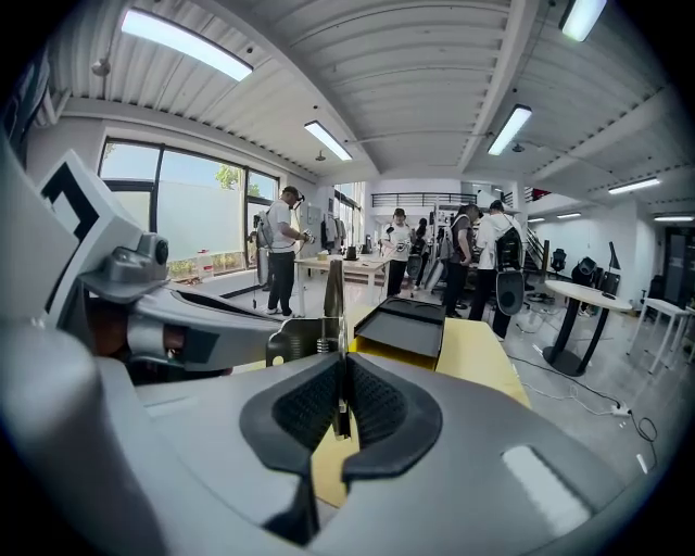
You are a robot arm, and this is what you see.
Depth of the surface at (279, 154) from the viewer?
454.0 centimetres
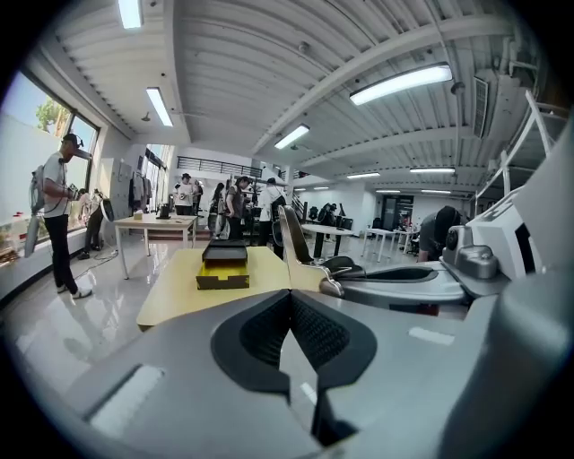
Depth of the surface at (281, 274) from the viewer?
92.0 centimetres
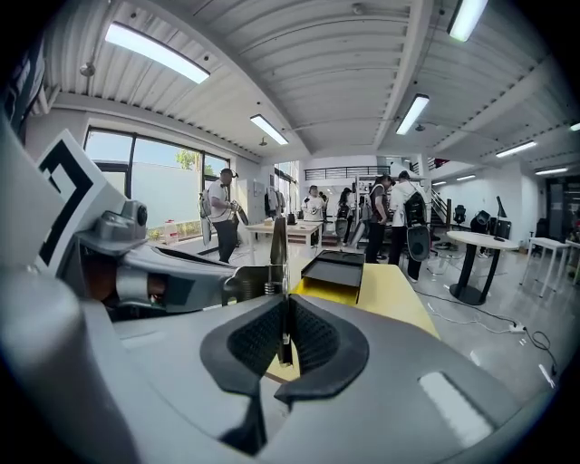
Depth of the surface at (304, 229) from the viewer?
263.3 centimetres
